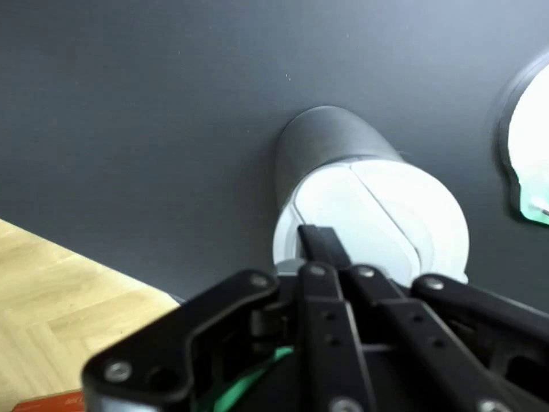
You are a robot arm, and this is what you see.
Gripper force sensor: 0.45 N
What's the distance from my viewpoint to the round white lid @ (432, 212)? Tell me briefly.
0.190 m, roughly.

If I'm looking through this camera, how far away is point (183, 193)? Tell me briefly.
It's roughly 0.440 m from the lens.

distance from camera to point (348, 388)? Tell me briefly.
Its depth is about 0.074 m.

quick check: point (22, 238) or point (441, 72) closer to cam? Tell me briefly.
Pretty sure it's point (441, 72).

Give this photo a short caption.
Gripper above a lidded container

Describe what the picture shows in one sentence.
A black robotic gripper reaches over a dark grey cylindrical container with a white lid on a black surface, with part of another white object at the right edge and a light wood-patterned floor at the lower left.

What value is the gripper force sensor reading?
The gripper force sensor reads 0.45 N.

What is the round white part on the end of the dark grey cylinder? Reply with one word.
Lid

